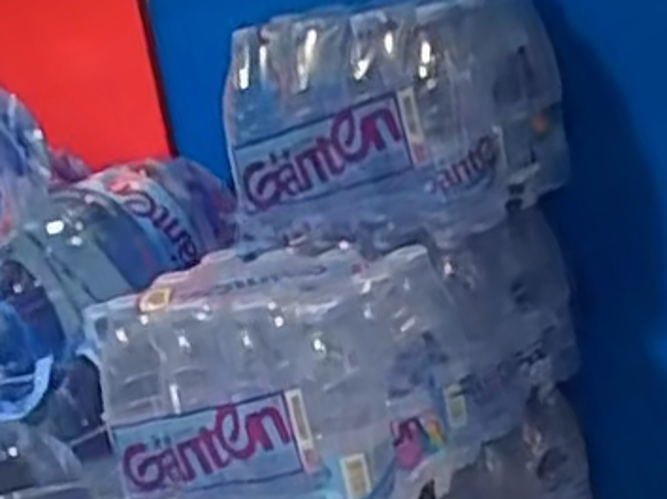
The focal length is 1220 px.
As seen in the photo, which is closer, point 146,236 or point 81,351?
point 81,351

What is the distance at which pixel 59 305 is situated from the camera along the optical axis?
1216mm

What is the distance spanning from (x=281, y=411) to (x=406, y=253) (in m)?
0.178

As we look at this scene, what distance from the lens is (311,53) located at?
42.09 inches

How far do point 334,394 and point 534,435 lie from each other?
29.9cm

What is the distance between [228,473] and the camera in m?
0.971

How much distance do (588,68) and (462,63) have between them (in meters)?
0.253

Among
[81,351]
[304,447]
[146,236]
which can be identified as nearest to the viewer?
[304,447]

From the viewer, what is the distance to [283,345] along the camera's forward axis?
94.0cm

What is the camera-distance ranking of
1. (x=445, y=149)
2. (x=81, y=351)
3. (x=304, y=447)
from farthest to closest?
(x=81, y=351) → (x=445, y=149) → (x=304, y=447)

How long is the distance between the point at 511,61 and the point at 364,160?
0.495 feet

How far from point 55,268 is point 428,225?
39.0 cm

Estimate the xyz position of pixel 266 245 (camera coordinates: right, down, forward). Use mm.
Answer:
(-63, -3, 1143)

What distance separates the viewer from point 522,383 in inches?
43.27

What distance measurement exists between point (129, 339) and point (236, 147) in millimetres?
210

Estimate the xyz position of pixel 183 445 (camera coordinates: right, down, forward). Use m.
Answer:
(-0.122, 0.160, 0.983)

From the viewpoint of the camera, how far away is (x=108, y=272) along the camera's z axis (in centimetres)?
123.0

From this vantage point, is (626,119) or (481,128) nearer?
(481,128)

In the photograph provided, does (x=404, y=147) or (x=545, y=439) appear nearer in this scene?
(x=404, y=147)

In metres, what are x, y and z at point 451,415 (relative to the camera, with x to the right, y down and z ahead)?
(0.097, 0.137, 0.998)

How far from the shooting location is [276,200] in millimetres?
1125

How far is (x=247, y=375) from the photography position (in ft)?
3.101

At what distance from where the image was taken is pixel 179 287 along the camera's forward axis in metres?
1.021
